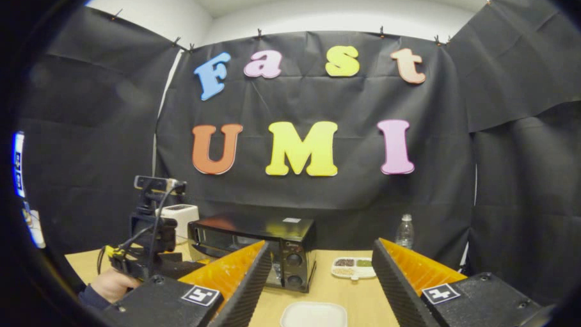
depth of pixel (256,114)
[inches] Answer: 43.0 in.
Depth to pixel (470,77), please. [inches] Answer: 28.4 in.
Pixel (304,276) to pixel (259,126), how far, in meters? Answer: 0.854 m.
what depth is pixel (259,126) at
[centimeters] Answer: 107.8 cm.
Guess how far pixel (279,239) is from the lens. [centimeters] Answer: 46.9 cm.
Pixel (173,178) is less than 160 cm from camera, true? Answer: Yep.
